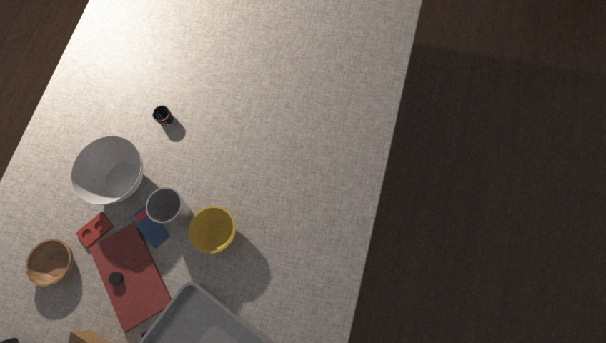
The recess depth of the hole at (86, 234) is 0.005 meters.
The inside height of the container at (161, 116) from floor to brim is 0.031 meters.
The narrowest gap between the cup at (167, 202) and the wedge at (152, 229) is 0.016 meters.
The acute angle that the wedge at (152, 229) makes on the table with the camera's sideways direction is 50 deg.
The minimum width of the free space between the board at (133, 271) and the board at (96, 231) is 0.008 meters.
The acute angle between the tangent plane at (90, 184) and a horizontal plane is 61 deg.
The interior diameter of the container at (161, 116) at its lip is 0.038 meters.
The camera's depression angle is 71 deg.
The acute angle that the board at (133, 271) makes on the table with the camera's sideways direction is 59 deg.
